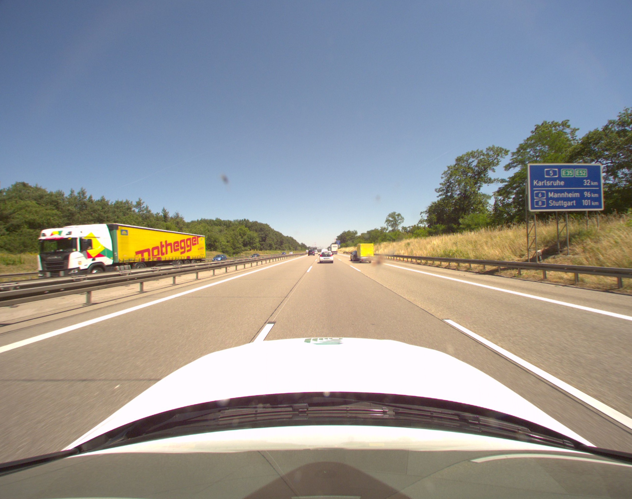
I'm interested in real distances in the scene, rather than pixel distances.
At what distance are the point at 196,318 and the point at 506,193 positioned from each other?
40.1 metres

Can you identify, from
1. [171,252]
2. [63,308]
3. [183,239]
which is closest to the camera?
[63,308]

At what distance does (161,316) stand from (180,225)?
80400mm

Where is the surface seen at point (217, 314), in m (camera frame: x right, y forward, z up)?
(-2.50, 5.76, -1.61)

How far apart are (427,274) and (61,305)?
15.7 m

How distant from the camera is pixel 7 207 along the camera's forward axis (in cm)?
3679

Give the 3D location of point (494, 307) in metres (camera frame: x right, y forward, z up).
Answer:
(4.49, 6.11, -1.51)

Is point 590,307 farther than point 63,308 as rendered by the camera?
No

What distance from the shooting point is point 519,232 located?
57.1ft

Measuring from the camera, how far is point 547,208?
12.7 m

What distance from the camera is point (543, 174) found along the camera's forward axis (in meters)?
12.7

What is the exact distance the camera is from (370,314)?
562 cm

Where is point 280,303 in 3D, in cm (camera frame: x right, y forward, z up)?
(-118, 687, -160)

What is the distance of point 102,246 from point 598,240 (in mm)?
30190

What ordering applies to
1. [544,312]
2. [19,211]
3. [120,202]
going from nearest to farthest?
[544,312]
[19,211]
[120,202]

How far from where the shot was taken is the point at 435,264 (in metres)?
21.2

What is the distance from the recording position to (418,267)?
19579 mm

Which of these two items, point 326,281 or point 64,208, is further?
point 64,208

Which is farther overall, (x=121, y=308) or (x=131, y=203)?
(x=131, y=203)

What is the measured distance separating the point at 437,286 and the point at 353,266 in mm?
12768

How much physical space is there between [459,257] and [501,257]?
447 centimetres

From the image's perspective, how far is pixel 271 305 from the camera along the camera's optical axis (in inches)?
263

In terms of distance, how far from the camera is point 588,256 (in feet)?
34.8
